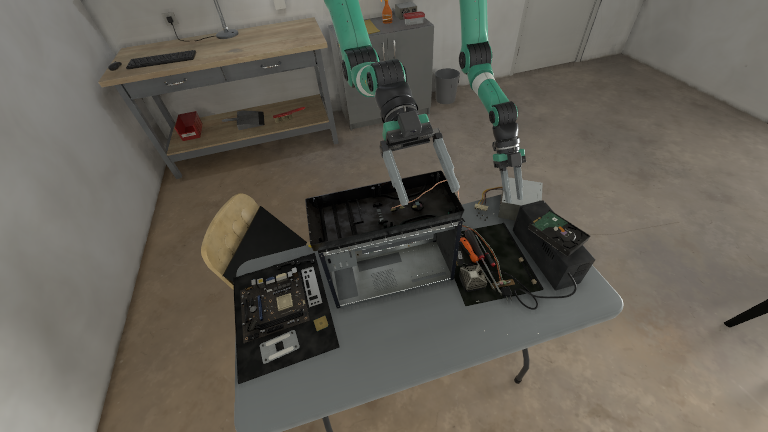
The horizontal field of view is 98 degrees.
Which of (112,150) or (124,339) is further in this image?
(112,150)

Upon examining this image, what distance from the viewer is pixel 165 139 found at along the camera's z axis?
123.44 inches

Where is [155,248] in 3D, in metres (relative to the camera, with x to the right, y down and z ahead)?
(-1.579, 0.225, 2.339)

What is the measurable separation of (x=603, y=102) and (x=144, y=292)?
409.0 centimetres

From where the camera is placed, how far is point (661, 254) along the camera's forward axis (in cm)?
204.3

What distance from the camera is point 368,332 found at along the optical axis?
1052 mm

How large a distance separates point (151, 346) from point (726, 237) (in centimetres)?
345.1

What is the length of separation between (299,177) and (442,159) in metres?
2.33

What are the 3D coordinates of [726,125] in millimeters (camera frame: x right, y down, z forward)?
(2916, -771, 2883)

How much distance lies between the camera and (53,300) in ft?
5.01

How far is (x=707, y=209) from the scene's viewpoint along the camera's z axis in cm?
226.1

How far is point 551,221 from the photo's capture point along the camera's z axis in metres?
1.10

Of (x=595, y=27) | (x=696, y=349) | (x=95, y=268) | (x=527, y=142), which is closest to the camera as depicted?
(x=696, y=349)

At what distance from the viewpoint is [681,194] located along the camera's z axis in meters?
2.37

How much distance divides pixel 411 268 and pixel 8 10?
237.7cm

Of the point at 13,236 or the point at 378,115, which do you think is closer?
the point at 13,236

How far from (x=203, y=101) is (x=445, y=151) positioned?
122.81 inches

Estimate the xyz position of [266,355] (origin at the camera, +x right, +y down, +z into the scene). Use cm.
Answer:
(-35.4, 42.0, 101.9)

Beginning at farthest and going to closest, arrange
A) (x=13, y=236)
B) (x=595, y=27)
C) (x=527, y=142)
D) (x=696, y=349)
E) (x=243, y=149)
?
1. (x=595, y=27)
2. (x=243, y=149)
3. (x=527, y=142)
4. (x=696, y=349)
5. (x=13, y=236)

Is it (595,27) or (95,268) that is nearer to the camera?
(95,268)

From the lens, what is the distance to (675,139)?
9.174 feet

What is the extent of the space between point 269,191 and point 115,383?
4.882ft

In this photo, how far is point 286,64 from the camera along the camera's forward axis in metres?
2.48
